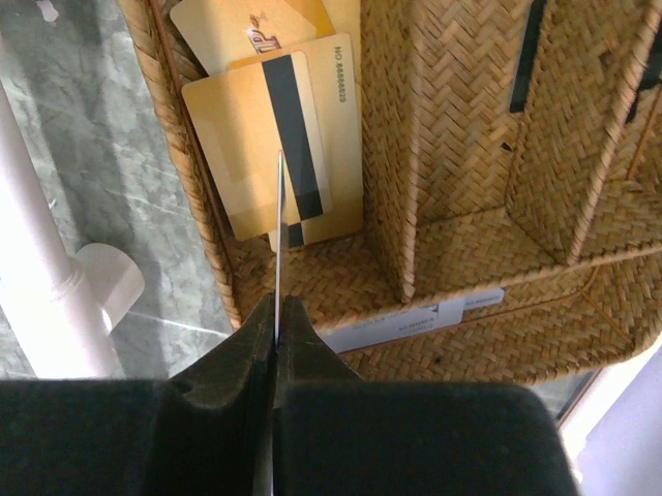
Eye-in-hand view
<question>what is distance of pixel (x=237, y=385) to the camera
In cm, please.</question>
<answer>7.1 cm.</answer>
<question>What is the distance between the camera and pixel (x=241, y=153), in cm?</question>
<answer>20.4 cm.</answer>
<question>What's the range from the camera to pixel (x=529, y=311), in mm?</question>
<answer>337 mm.</answer>
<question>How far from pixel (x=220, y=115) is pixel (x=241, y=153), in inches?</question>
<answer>0.8 in.</answer>
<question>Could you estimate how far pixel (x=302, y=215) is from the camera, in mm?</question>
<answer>237 mm.</answer>
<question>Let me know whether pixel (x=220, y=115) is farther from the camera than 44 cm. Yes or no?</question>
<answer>No.</answer>
